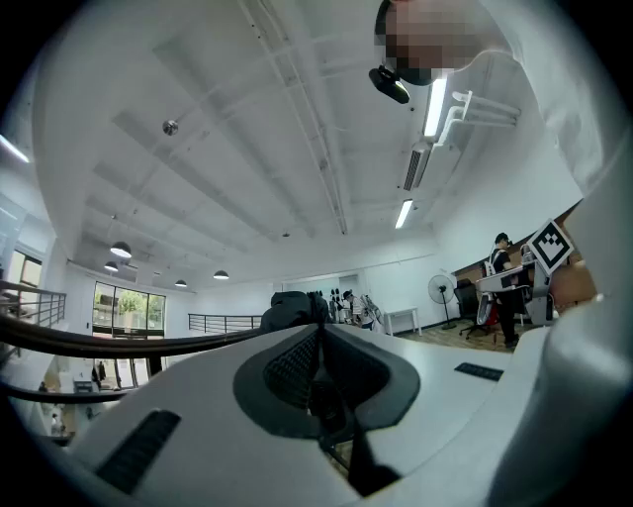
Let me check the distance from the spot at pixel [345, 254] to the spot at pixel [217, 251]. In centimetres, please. 473.8
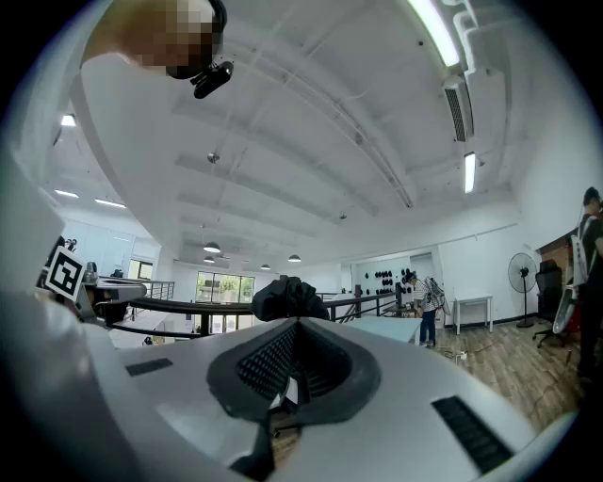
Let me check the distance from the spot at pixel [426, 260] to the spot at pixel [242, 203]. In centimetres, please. 643.7
